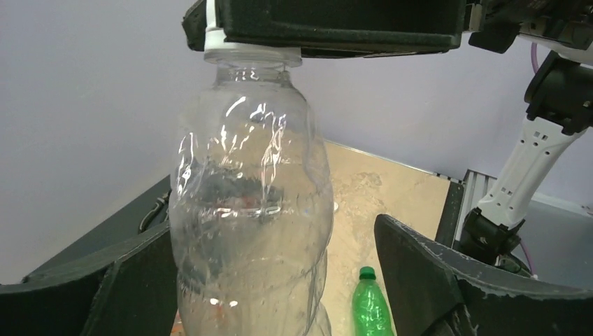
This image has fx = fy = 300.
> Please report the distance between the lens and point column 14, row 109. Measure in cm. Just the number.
50.5
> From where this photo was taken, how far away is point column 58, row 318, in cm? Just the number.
6.2
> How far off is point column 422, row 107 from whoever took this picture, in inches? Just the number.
31.9
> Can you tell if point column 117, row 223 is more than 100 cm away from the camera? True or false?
False
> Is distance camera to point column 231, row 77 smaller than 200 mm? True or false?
True
